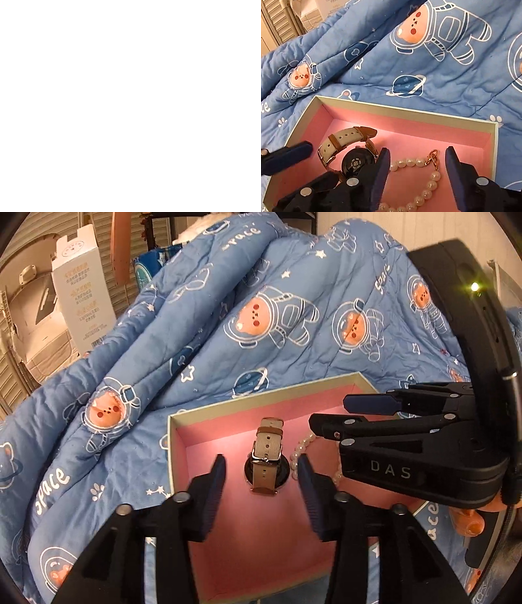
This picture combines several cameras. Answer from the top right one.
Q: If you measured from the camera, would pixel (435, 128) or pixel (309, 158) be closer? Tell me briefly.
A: The closer one is pixel (435, 128).
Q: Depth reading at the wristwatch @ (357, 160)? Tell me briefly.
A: Its depth is about 16.1 centimetres.
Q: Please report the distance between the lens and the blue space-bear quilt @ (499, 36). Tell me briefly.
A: Estimated at 12.5 centimetres.
